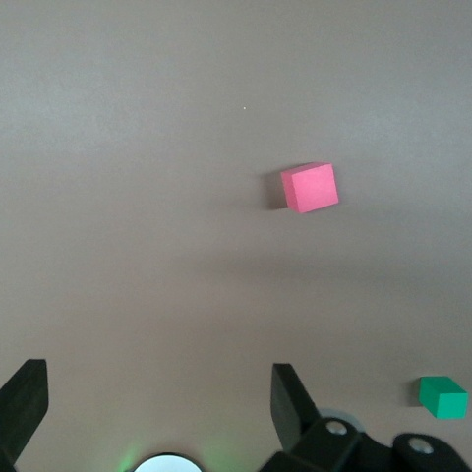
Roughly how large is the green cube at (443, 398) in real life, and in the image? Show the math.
Physical span ≈ 6.9 cm
Endpoints: (443, 377), (443, 418)
Span in pixels = 418 − 377 = 41 px
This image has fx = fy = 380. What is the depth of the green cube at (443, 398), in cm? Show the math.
Depth = focal length × physical span ÷ span in pixels = 380 × 6.9 ÷ 41 = 64.0 cm
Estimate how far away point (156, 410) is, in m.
0.700
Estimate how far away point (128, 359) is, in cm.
67.7
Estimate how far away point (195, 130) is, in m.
0.589
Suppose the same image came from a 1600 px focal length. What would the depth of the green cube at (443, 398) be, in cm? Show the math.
Depth = focal length × physical span ÷ span in pixels = 1600 × 6.9 ÷ 41 = 269.3 cm
